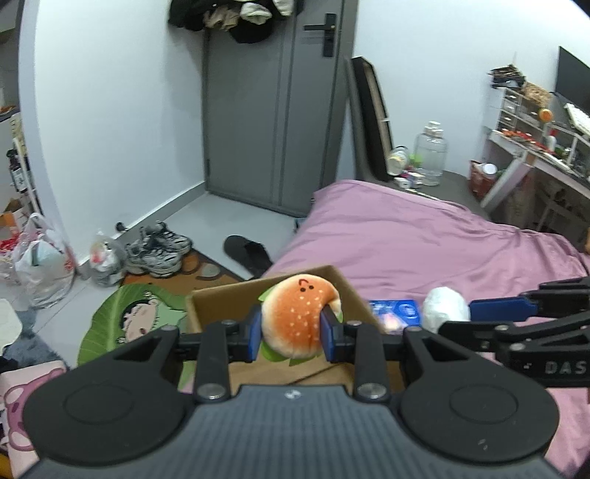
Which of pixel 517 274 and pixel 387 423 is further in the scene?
pixel 517 274

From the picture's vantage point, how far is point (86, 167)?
2.718 feet

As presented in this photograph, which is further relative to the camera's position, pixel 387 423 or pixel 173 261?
pixel 173 261

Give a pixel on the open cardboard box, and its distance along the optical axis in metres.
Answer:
(218, 297), 0.246 metres

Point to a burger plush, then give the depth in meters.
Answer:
(299,319), 0.139 meters

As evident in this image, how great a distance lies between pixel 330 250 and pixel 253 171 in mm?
1104

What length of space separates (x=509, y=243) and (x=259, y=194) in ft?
4.158

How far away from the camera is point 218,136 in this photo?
141.9 cm

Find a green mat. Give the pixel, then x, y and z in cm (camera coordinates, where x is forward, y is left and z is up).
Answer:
(122, 321), at (81.7, 60.3, -26.6)

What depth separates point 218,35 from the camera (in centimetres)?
107.6

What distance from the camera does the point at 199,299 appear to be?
0.238 metres

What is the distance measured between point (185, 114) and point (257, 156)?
457 millimetres

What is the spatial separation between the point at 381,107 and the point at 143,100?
1.040 meters

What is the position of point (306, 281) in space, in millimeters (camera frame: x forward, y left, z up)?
(155, -8, -20)

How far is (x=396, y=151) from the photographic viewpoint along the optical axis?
930 mm

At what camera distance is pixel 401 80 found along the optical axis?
933 millimetres

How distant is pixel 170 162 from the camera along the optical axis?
1285 mm

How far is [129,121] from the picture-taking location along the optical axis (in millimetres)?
947

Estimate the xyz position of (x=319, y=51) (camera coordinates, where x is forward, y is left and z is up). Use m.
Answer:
(0.982, -0.122, 0.853)

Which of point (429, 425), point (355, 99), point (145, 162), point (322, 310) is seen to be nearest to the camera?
point (429, 425)
